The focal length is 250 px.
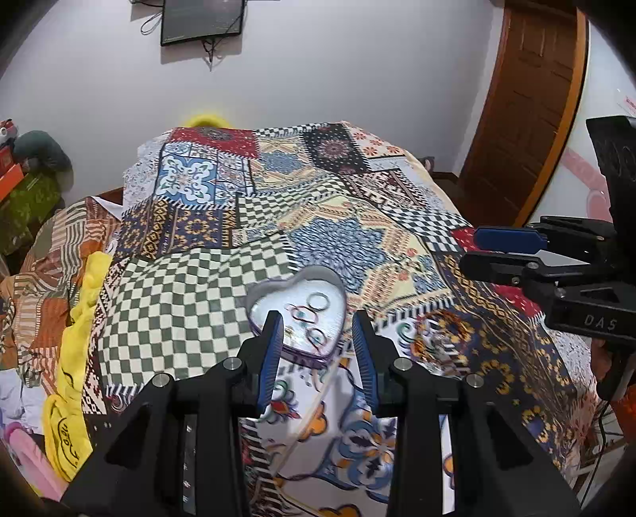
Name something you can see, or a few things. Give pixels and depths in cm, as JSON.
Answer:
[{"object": "heart-shaped purple-walled tin", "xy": [337, 286], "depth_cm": 24.6}]

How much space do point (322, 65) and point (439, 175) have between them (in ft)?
4.78

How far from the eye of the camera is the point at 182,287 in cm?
25.3

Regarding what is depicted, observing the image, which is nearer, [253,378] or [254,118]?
[253,378]

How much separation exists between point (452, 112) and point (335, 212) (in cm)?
188.5

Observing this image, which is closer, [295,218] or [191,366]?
[191,366]

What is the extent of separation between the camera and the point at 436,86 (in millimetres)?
1298

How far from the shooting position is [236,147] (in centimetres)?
57.8

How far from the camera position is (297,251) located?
30.1cm

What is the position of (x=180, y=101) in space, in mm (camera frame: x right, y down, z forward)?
(-710, -793, 917)

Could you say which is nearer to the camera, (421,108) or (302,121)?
(302,121)

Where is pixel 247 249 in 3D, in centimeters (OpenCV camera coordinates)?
(-9.8, -1.0, 32.4)

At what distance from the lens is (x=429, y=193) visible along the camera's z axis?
0.56 meters

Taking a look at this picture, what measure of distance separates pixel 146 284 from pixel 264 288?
0.15 m

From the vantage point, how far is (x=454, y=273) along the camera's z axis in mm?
296

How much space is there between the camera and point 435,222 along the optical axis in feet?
1.25

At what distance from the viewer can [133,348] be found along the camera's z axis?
0.19 meters

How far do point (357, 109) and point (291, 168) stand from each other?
3.425 feet
